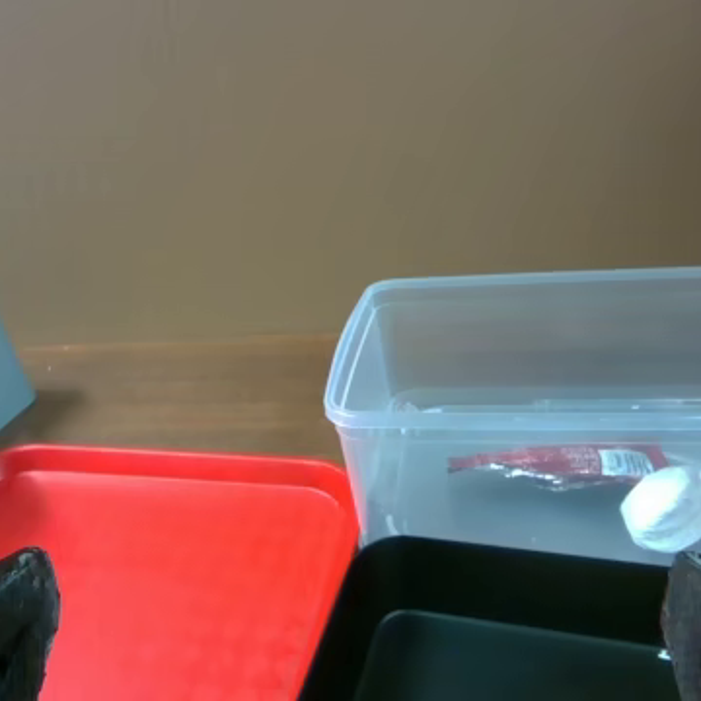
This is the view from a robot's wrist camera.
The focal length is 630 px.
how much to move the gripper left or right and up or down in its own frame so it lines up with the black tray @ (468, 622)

right 5.1 centimeters, down 17.6 centimeters

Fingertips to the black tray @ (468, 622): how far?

23.8 centimeters

